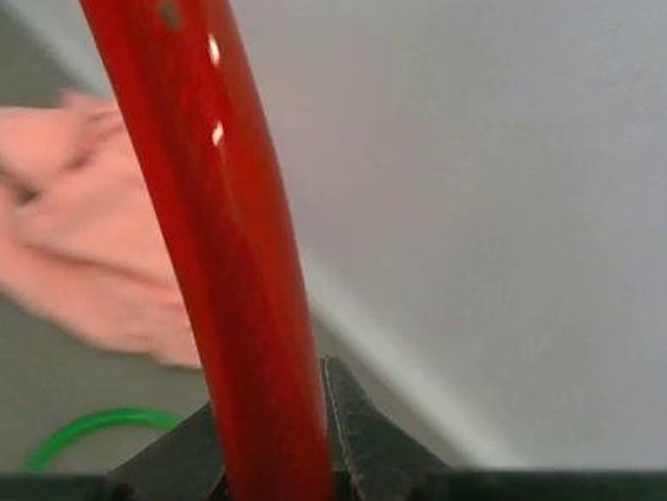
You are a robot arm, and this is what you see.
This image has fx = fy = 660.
Figure out whether point x=452, y=402 or point x=485, y=196 is nearer the camera.
(A) point x=485, y=196
(B) point x=452, y=402
Answer: (A) point x=485, y=196
distance from camera to point x=634, y=307?
(A) 1056mm
(B) 530mm
Answer: (B) 530mm
What's the depth to point x=298, y=378?
(A) 71mm
(B) 47mm
Answer: (A) 71mm
